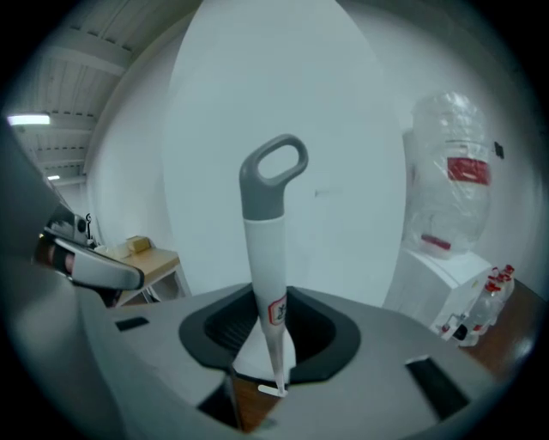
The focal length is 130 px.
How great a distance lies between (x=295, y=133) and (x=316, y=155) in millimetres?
50

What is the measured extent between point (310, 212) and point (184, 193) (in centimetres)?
27.7

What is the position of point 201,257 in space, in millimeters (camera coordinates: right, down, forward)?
(-183, 95, 289)

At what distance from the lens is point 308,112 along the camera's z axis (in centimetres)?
17.5

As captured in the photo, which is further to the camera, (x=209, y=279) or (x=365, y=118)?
(x=209, y=279)

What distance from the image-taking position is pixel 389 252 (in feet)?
0.628

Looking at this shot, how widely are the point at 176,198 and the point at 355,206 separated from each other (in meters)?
0.384

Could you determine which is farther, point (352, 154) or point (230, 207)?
point (230, 207)

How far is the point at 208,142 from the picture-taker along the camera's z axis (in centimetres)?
22.3

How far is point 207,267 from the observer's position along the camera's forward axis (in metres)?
0.292

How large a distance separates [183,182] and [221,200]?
0.388 feet

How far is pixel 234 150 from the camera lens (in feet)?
0.709

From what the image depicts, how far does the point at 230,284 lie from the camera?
0.285m

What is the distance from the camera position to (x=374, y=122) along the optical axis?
0.504 ft

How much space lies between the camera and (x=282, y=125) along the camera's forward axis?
0.190m

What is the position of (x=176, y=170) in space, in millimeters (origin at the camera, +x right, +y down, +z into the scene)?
(-236, -116, 256)

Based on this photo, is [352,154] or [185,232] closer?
[352,154]

